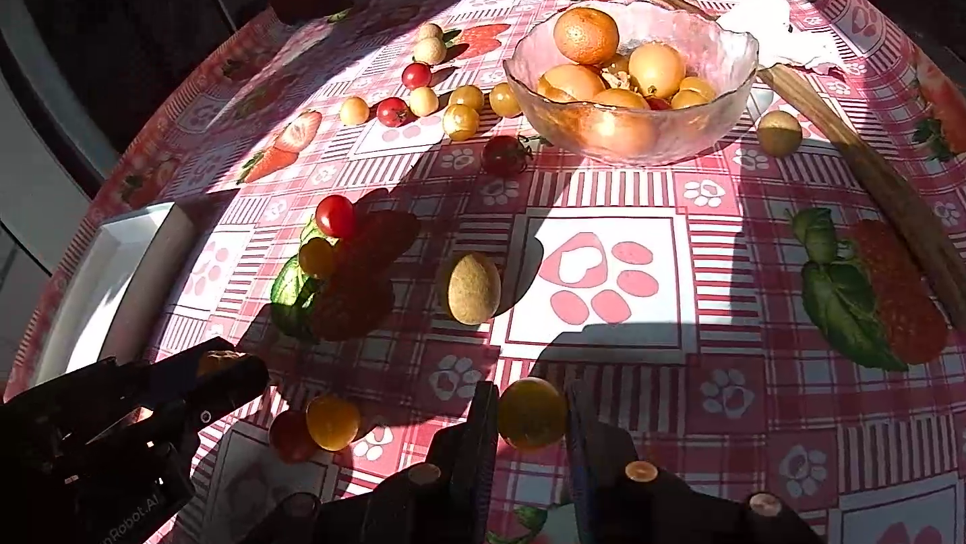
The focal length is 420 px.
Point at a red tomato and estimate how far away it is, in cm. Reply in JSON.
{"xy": [334, 215], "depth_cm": 19.3}
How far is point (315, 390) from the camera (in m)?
0.159
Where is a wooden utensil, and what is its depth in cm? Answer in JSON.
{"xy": [876, 181], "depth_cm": 15.5}
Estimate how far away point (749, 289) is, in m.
0.148
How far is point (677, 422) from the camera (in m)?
0.128
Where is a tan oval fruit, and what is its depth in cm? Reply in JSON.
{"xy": [471, 289], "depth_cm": 14.6}
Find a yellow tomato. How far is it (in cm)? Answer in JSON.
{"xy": [532, 413], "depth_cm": 10.5}
